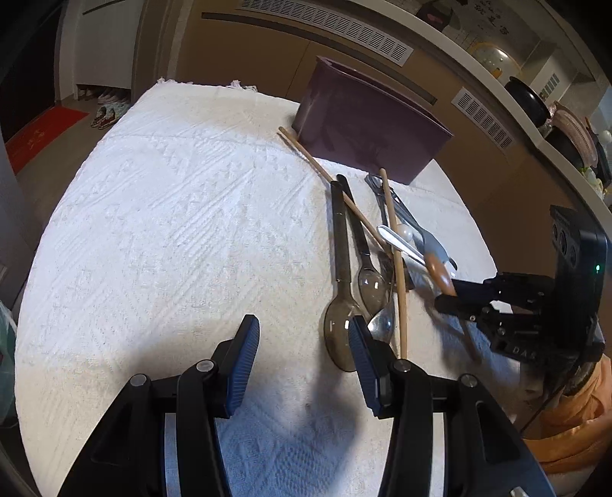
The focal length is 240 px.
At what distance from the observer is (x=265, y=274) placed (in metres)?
0.154

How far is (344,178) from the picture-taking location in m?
0.244

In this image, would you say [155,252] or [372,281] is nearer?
[155,252]

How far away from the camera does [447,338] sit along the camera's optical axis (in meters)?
0.187

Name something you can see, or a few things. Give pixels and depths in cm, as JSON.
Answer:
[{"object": "white textured cloth", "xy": [172, 229], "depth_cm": 14.3}, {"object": "smoky spoon", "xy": [340, 325], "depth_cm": 14.5}]

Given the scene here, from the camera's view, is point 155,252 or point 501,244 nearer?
point 155,252

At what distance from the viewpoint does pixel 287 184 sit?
0.682 ft

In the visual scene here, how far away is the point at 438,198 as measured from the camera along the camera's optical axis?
338 millimetres

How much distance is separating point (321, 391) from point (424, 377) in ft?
0.253

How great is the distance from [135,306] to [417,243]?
0.822 ft

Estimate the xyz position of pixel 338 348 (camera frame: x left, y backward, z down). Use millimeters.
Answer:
(-21, -137, 54)

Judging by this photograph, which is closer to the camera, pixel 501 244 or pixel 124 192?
pixel 124 192

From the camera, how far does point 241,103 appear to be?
0.267 meters

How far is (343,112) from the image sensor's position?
202 mm

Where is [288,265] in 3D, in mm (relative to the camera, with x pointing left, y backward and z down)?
(11, -164, 4)

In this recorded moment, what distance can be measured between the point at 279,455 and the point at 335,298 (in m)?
0.111

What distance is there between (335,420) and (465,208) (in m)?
0.444

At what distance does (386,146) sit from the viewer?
9.53 inches
